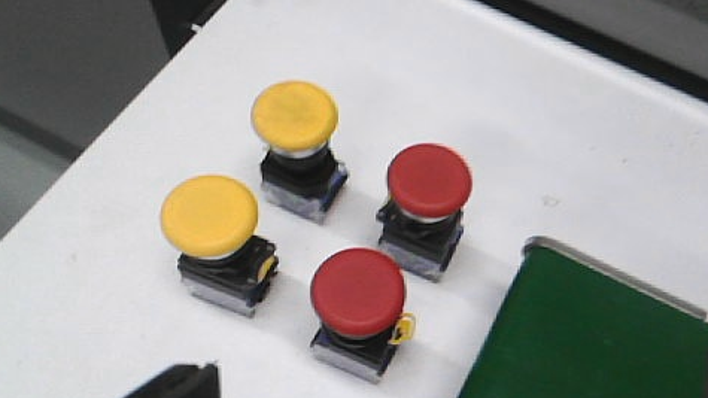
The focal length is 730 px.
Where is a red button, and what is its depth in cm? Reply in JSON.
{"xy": [359, 282], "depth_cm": 29.2}
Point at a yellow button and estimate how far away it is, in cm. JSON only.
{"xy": [210, 213], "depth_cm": 29.7}
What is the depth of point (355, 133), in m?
0.412
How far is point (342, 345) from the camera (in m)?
0.316
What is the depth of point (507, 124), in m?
0.428
